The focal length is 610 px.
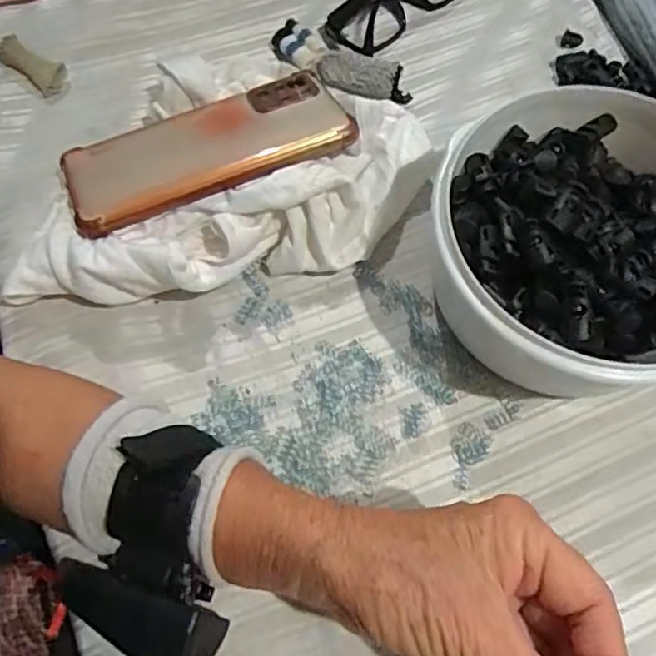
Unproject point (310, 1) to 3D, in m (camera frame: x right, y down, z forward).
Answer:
(-0.012, -0.237, 0.440)

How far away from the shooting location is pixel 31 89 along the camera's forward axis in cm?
40.8

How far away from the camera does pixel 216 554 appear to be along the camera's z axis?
243 millimetres

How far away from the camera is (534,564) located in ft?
0.729

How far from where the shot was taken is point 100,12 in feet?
1.449

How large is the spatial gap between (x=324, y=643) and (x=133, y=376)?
0.164 metres

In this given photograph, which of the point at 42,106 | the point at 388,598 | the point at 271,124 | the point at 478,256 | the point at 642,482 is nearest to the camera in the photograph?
the point at 388,598

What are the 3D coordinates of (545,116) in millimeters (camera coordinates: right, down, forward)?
(118, -115, 330)

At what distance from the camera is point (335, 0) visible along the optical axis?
0.433m

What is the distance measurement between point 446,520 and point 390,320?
0.142m

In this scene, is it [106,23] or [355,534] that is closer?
[355,534]

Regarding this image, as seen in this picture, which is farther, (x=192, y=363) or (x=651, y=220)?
(x=192, y=363)

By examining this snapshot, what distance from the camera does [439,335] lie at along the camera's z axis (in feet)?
1.111

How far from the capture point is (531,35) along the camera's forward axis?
0.439 metres

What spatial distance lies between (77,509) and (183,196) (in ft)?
0.548

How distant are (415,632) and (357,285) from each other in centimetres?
19.7

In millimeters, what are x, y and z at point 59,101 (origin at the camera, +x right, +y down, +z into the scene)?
(-181, -153, 409)

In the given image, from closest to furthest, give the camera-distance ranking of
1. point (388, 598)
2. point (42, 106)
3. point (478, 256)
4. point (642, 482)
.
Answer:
1. point (388, 598)
2. point (478, 256)
3. point (642, 482)
4. point (42, 106)

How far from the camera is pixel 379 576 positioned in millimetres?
214

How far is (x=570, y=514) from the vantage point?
31.1 centimetres

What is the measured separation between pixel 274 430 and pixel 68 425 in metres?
0.103

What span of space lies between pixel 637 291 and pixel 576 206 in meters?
0.048

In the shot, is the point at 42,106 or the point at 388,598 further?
the point at 42,106
